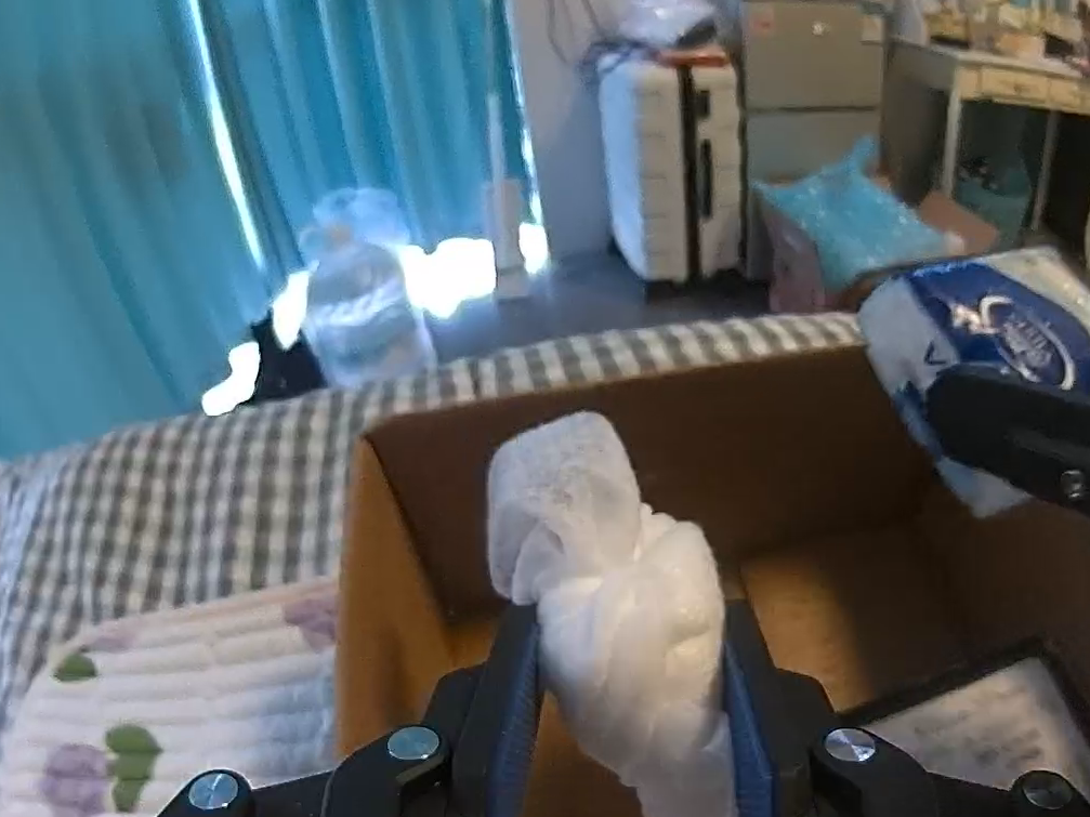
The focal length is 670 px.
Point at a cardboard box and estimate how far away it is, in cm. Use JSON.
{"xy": [872, 584], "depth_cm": 26.0}
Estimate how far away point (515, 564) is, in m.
0.113
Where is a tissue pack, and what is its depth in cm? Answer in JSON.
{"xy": [1016, 311], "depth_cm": 12.1}
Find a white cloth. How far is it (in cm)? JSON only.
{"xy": [619, 580], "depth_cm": 10.6}
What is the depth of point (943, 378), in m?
0.112
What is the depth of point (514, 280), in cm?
189.6
